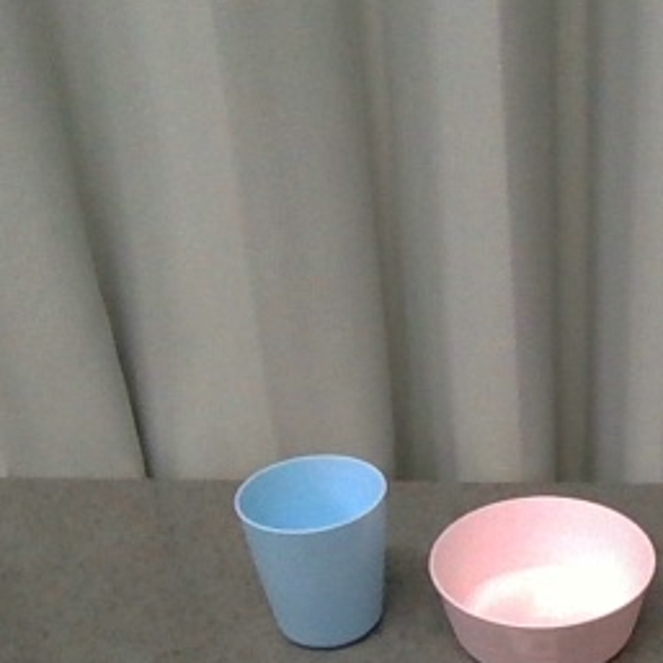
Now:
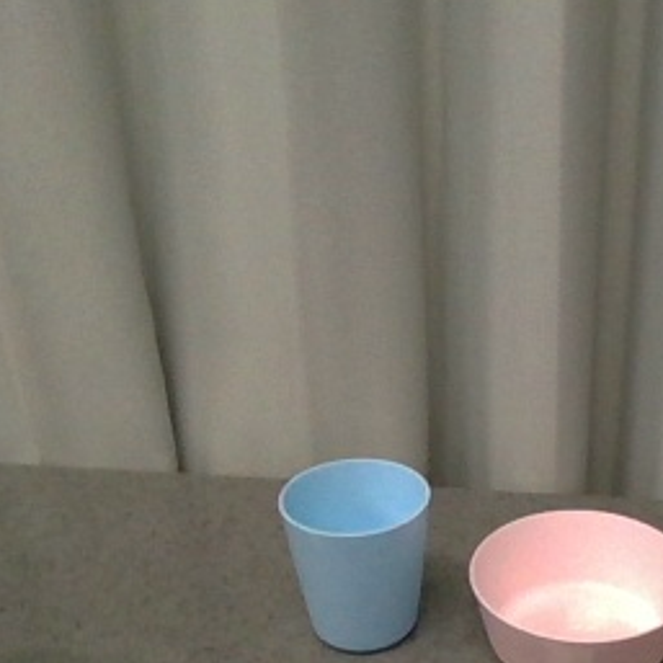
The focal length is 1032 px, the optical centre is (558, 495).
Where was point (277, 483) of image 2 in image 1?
[237, 484]
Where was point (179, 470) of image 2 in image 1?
[146, 476]
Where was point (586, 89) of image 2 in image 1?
[528, 74]
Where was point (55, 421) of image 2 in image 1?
[20, 433]
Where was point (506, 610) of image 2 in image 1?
[467, 599]
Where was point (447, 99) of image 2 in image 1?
[391, 92]
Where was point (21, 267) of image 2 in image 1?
out of view
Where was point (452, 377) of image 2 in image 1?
[414, 371]
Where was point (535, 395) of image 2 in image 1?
[496, 385]
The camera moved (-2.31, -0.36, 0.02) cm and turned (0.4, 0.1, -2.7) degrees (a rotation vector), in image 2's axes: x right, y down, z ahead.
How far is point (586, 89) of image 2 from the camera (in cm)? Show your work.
Same point in image 1: (528, 74)
Lens distortion: small
With the camera's turn undone = (528, 74) rotated by (-0.4, -0.1, 2.7) degrees = (546, 81)
Disparity in x = 546 - 586 = -40 px
Pixels from centre = 546 - 558 = -12 px
Depth = (focal length * move right - pixels from centre * move ahead) / disparity = (1032 * (-2.31) - (-12) * 0.02) / (-40) = (-2383.92 - (-0.24)) / (-40) = -2383.68 / (-40) = 59.6 cm
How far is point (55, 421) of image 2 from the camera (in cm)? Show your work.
Same point in image 1: (20, 433)
Lens distortion: small
With the camera's turn undone = (20, 433) rotated by (-0.4, -0.1, 2.7) degrees = (21, 415)
Disparity in x = 21 - 55 = -34 px
Pixels from centre = 21 - 558 = -537 px
Depth = (focal length * move right - pixels from centre * move ahead) / disparity = (1032 * (-2.31) - (-537) * 0.02) / (-34) = (-2383.92 - (-10.74)) / (-34) = -2373.18 / (-34) = 69.8 cm
